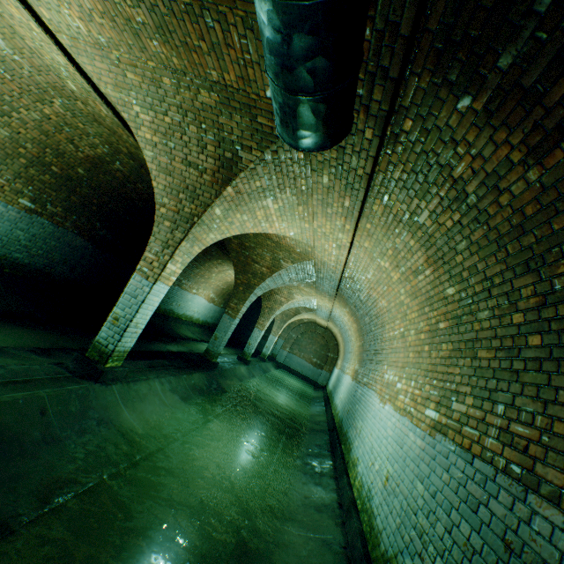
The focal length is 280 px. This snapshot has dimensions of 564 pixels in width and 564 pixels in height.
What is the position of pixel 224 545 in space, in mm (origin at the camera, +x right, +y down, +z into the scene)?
(-693, 3159, 3387)

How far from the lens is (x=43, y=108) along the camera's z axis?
5.88 metres

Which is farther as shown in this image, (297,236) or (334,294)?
(334,294)

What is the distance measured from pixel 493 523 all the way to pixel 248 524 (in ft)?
10.0

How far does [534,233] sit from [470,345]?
138cm

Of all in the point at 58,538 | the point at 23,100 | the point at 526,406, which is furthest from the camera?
the point at 23,100

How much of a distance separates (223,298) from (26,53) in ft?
55.6

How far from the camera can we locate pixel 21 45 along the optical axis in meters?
4.70

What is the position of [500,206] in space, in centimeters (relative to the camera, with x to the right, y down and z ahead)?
(179, -62, 231)

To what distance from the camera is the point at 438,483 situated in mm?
2682

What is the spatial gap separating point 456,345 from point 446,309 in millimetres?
489

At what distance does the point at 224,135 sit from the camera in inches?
159

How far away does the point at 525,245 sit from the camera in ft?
7.11

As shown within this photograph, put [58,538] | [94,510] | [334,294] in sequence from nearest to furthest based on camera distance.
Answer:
[58,538]
[94,510]
[334,294]

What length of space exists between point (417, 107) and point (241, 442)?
6.79m

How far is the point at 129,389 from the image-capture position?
508cm

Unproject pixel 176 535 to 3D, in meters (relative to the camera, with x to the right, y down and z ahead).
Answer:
(-1.19, 2.86, 3.18)

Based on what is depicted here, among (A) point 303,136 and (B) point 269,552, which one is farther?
(B) point 269,552

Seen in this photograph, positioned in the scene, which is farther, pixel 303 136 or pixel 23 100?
pixel 23 100

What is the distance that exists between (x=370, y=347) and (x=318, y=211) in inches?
212

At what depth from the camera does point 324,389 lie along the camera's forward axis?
20219 millimetres

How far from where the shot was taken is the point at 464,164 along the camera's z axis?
2469 mm

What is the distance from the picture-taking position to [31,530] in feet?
8.14
